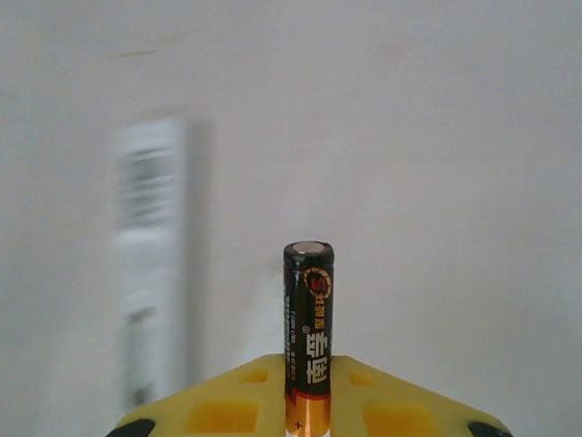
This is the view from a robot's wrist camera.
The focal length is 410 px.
Along the viewing direction, how far away is the battery @ (309, 334)? No need to be exact. Spell it out.
Eight centimetres.
distance from camera to the spot at (135, 136)? No need to be exact. Spell it out.
Twenty-six centimetres.
What is the distance between the camera and the spot at (309, 111)? No need to be exact. Spell it out.
Twenty centimetres.
How much extra depth does the spot at (59, 37) have over the spot at (507, 254)? No need to be exact. Spell it out.
Fourteen centimetres.
